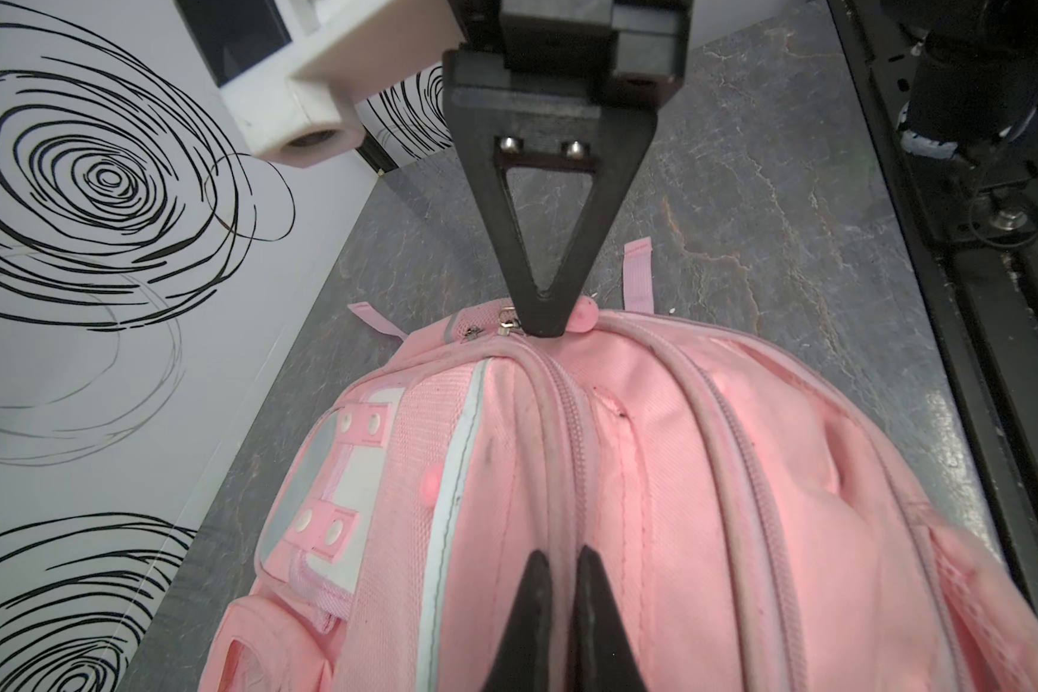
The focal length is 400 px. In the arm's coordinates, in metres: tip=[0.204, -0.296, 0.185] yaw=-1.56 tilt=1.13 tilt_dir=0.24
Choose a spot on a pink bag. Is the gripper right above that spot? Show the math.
Pink bag: pixel (598, 529)
Where the gripper would land: (562, 572)
Gap right in the image ≈ 0.008 m
Gap up in the image ≈ 0.009 m
Image right, in the arm's axes = (cos(yaw), sin(yaw)) = (cos(-1.56), sin(-1.56)) = (0.011, -1.000)
Image up, in the arm's axes = (-sin(yaw), cos(yaw)) = (1.000, 0.011)
Move = gap right × image right + gap up × image up = 0.008 × (0.011, -1.000) + 0.009 × (1.000, 0.011) = (0.009, -0.008) m
Target = tip + move = (0.204, -0.296) + (0.009, -0.008) = (0.213, -0.304) m
Distance to move = √(0.009² + (-0.008)²) = 0.012 m
Lined up (within 0.02 m)? 0.012 < 0.02, so yes
